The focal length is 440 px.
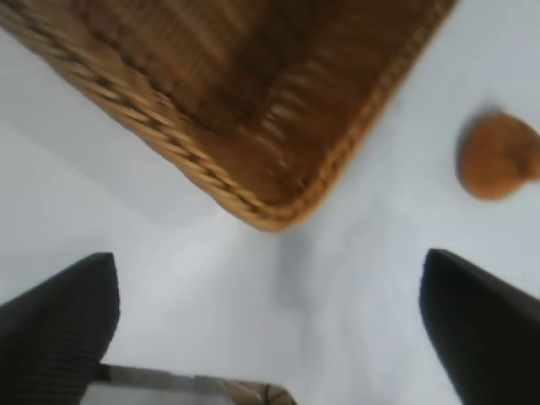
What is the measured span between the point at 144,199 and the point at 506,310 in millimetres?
249

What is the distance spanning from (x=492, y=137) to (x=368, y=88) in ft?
0.761

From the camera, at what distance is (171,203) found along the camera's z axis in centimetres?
30.5

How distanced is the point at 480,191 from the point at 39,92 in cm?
38.8

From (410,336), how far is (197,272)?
266 millimetres

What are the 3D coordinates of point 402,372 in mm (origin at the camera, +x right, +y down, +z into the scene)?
(138, 197, 477)

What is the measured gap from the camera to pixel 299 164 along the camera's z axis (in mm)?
254

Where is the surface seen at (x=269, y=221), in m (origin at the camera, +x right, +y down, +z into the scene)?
(-0.003, 0.016, 0.226)

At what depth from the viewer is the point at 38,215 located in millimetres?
266

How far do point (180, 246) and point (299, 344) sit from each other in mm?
156

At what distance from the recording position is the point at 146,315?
31.5 centimetres

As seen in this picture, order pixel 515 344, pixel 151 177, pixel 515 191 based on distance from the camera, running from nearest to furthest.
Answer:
pixel 515 344
pixel 151 177
pixel 515 191

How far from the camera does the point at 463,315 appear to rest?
0.334 feet

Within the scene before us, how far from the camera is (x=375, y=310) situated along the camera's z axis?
1.423 ft

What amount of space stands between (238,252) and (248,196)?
0.435 feet

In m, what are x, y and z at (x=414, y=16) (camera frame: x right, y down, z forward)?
(0.081, -0.102, 0.255)

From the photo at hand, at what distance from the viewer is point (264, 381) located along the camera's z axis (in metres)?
0.384

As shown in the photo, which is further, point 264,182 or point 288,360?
point 288,360

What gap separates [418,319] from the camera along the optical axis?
1.542 ft

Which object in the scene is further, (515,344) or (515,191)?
(515,191)

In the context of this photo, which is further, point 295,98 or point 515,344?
point 295,98

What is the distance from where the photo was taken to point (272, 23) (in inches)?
11.29

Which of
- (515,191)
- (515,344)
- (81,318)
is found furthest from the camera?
(515,191)
